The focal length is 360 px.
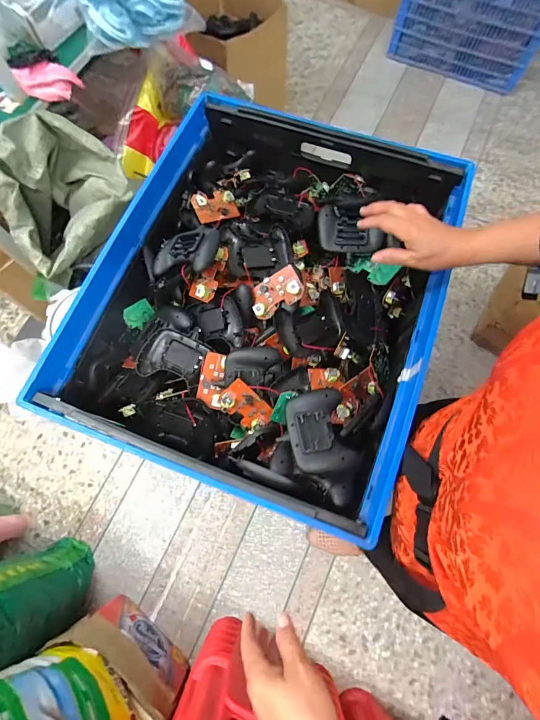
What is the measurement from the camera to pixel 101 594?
1167 millimetres

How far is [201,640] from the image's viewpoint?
1139 mm

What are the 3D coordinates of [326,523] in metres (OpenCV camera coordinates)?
(0.071, 0.205, 0.456)

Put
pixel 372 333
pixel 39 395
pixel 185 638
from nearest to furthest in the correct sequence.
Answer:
pixel 39 395
pixel 372 333
pixel 185 638

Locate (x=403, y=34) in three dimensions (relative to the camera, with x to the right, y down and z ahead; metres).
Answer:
(0.739, -1.806, 2.023)

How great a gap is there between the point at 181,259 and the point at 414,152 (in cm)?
45.0

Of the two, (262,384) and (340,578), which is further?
(340,578)

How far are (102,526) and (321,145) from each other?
130.2cm

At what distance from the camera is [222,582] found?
1.183 metres

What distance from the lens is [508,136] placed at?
188.7 cm

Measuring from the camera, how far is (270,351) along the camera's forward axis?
0.589 metres

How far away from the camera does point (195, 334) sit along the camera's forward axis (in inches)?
24.38

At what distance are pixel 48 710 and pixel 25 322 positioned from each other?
1262 mm

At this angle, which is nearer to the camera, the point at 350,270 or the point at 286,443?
the point at 286,443

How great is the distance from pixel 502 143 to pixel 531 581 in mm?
2344

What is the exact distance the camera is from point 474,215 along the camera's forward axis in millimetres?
1718

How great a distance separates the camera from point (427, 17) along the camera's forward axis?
1942 millimetres

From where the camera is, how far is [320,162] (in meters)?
0.728

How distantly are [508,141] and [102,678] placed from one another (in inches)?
105.00

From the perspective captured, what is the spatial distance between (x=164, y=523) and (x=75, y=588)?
293 millimetres

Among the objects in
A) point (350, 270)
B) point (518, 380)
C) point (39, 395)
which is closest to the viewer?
point (518, 380)

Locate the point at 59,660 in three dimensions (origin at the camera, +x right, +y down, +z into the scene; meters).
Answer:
(-0.470, 0.672, 0.814)

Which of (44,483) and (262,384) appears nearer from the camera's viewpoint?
(262,384)
